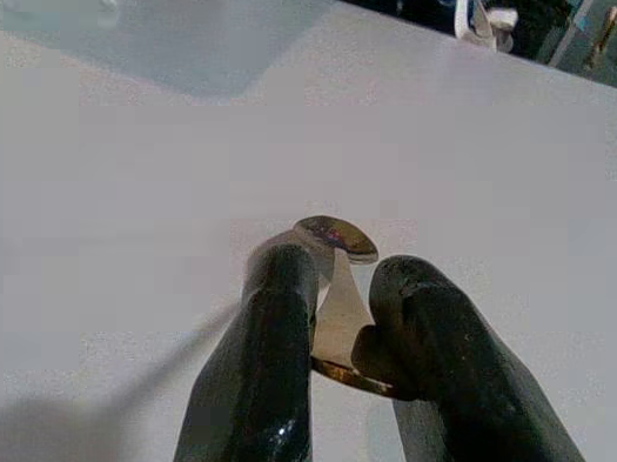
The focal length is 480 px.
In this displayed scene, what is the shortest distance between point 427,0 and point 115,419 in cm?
72.0

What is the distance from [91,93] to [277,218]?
0.519ft

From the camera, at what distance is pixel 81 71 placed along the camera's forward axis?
0.314 m

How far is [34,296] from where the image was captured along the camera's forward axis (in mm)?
171

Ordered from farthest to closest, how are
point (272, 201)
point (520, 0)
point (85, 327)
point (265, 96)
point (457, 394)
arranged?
1. point (520, 0)
2. point (265, 96)
3. point (272, 201)
4. point (85, 327)
5. point (457, 394)

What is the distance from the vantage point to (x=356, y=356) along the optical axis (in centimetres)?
8.2

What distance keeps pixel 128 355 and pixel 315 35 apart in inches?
16.20

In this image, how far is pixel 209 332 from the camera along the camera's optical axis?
17.9 centimetres

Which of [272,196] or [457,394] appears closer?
[457,394]

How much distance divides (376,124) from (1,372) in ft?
0.910

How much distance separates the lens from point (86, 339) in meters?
0.163

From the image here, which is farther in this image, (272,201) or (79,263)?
(272,201)

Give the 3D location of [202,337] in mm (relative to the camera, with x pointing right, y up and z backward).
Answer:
(-40, -40, -176)

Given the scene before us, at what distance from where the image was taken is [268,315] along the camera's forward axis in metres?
0.070

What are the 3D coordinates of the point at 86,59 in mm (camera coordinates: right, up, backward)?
(-155, 120, -328)

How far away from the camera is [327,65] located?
42.3 cm

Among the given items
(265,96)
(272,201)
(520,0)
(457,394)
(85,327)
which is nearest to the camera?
(457,394)

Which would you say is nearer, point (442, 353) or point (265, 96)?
point (442, 353)

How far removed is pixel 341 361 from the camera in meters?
0.081

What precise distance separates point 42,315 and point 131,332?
31 mm

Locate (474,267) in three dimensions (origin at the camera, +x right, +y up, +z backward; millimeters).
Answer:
(83, -18, -238)

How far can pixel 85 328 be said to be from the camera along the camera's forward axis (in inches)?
6.53
